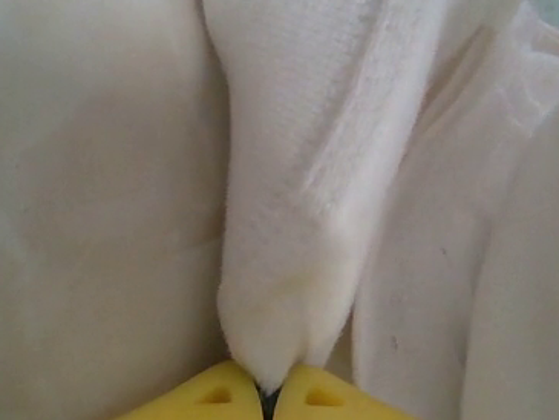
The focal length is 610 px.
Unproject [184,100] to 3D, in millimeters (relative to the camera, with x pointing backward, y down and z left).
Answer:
(-81, -15, 13)

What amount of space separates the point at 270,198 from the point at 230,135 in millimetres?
18

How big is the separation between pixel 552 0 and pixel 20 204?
29.1 centimetres

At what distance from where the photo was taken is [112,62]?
0.07m

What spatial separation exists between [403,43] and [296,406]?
1.88 inches

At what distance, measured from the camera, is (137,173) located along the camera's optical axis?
0.249ft

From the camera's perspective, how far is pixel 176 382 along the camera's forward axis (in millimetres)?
89

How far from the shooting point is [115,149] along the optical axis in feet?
0.24

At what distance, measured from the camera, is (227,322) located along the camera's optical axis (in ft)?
0.28

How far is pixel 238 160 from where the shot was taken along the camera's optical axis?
8.2cm

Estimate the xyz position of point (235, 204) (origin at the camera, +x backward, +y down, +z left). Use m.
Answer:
(-0.082, -0.001, 0.006)

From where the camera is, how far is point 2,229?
61 mm

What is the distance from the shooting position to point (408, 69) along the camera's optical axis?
74 millimetres

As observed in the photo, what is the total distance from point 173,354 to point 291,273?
0.02m

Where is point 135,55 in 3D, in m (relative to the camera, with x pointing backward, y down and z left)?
(-0.073, -0.019, 0.018)

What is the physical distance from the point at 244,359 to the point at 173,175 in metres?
0.03

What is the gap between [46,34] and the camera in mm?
62

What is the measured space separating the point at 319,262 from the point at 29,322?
35mm
